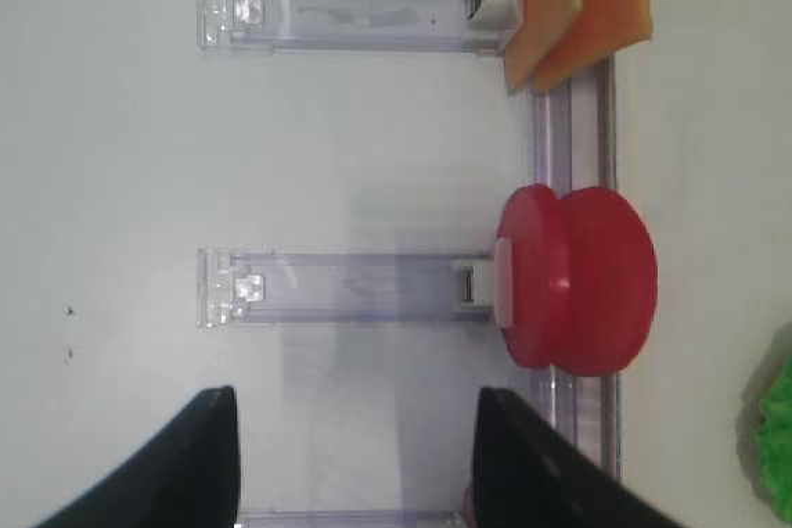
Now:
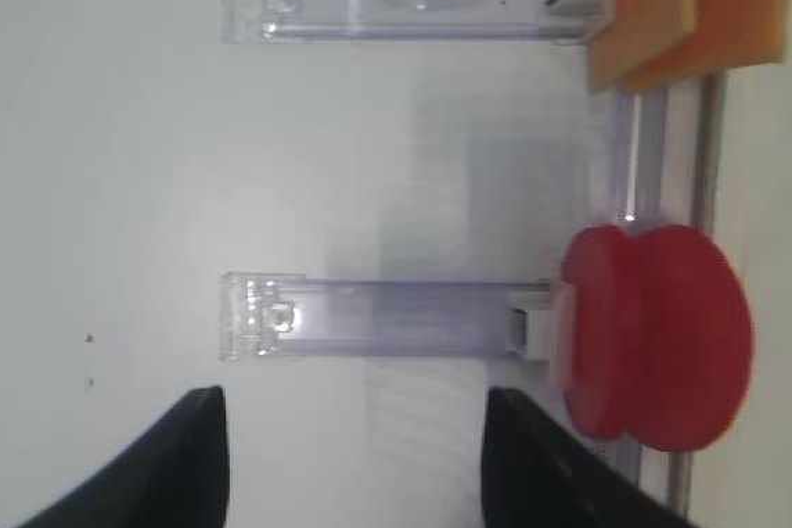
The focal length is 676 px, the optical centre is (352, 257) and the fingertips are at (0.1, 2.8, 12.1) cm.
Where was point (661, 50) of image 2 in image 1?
[561, 32]
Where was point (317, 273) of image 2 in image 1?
[284, 248]
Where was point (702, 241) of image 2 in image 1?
[615, 196]
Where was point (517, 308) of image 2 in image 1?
[462, 269]
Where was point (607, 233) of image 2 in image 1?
[536, 190]
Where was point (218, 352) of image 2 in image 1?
[194, 321]
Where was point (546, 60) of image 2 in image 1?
[470, 70]
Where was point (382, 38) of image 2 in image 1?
[335, 48]
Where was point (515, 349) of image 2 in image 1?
[463, 309]
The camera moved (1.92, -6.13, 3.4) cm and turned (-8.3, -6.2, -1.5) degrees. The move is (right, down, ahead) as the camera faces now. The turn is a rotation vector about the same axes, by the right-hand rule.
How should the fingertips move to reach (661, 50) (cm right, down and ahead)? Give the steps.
In image 1: (561, 32)
Lens distortion: small
Without the rotation = (561, 32) rotated by (8.3, 6.2, 1.5) degrees = (669, -89)
Disparity in y = -89 - 50 = -139 px
Pixels from centre = -89 - 257 = -346 px
Depth = (focal length * move down - pixels from centre * move ahead) / disparity = (676 * (-6.13) - (-346) * 3.4) / (-139) = (-4143.88 - (-1176.4)) / (-139) = -2967.48 / (-139) = 21.3 cm
Right of the camera: about 9.6 cm
Down from the camera: about -6.4 cm
Offset = (right, down, depth) - fingertips = (9.6, -6.4, 21.3) - (0.1, 2.8, 12.1) = (9.5, -9.2, 9.2) cm
Between the fingers? no
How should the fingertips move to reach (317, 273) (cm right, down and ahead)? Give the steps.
In image 1: (284, 248)
Lens distortion: small
Without the rotation = (284, 248) rotated by (8.3, 6.2, 1.5) degrees = (359, 149)
Disparity in y = 149 - 273 = -124 px
Pixels from centre = 149 - 257 = -108 px
Depth = (focal length * move down - pixels from centre * move ahead) / disparity = (676 * (-6.13) - (-108) * 3.4) / (-124) = (-4143.88 - (-367.2)) / (-124) = -3776.68 / (-124) = 30.5 cm
Right of the camera = (x - centre x) * depth / focal length = (317 - 352) * 30.5 / 676 = -1.6 cm
Down from the camera = (y - centre y) * depth / focal length = (273 - 257) * 30.5 / 676 = 0.7 cm
Offset = (right, down, depth) - fingertips = (-1.6, 0.7, 30.5) - (0.1, 2.8, 12.1) = (-1.7, -2.1, 18.4) cm
Between the fingers? no
